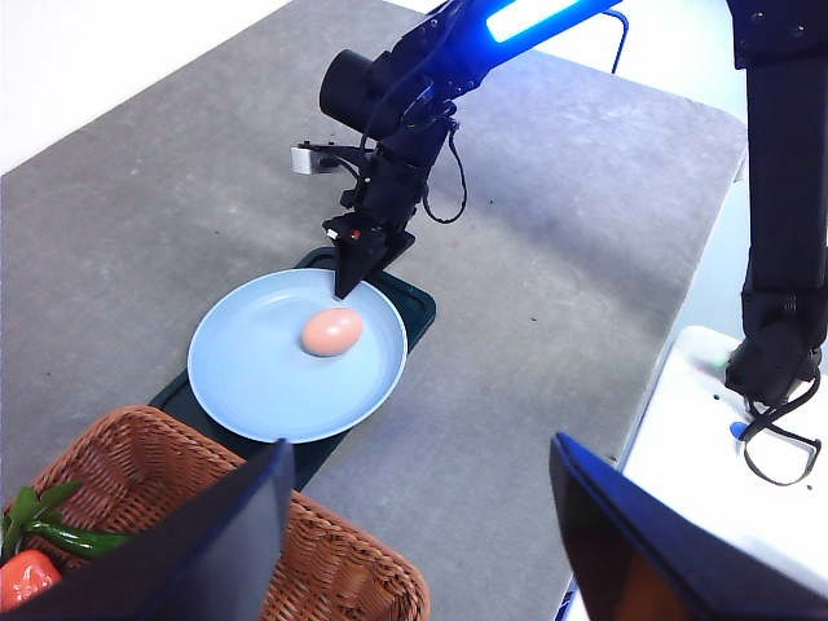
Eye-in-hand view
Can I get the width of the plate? Maybe 20.2 centimetres.
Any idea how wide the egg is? Approximately 5.7 centimetres.
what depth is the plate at The camera is 55.3 centimetres from the plate.
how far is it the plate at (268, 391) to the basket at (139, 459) Just about 12.0 centimetres.
